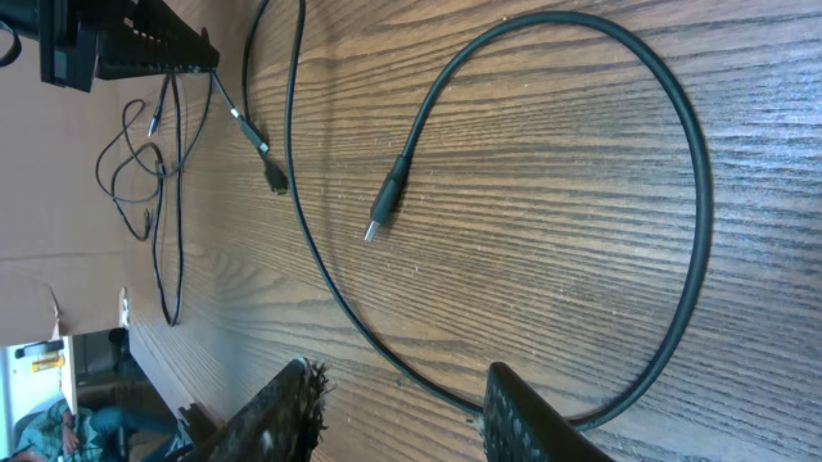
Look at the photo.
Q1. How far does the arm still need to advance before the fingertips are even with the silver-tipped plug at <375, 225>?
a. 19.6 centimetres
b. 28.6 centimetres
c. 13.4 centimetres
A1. c

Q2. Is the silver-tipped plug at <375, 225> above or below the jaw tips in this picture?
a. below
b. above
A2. b

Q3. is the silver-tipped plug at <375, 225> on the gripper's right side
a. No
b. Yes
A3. a

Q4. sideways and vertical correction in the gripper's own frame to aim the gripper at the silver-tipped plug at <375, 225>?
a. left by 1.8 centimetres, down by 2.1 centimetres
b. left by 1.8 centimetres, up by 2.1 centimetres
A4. a

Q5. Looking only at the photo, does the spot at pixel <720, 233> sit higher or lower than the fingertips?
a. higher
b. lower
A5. a

